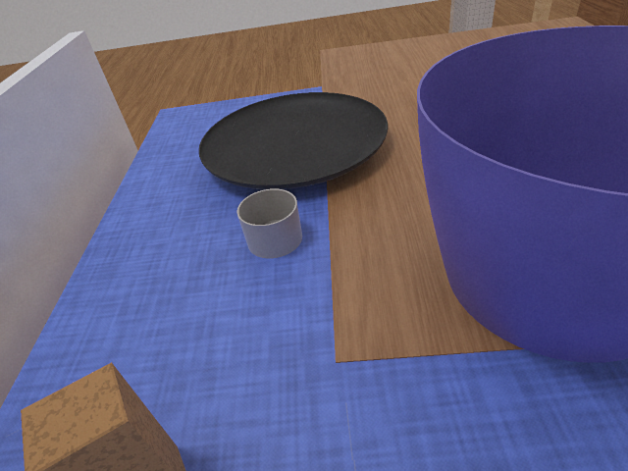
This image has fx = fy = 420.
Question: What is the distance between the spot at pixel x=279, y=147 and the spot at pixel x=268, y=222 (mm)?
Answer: 128

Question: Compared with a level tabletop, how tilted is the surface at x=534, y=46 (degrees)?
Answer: 86

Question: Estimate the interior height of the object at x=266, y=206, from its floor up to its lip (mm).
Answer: 31

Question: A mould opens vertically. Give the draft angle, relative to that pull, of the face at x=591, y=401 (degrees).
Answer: 90

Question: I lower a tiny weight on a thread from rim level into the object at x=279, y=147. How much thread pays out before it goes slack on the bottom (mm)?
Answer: 16

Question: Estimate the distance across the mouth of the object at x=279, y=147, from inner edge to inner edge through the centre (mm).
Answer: 200

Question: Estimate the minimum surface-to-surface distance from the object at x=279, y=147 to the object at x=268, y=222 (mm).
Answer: 26

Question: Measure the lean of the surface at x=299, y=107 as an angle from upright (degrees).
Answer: 64

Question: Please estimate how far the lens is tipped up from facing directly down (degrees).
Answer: 50

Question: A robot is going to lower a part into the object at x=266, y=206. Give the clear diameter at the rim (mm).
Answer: 45

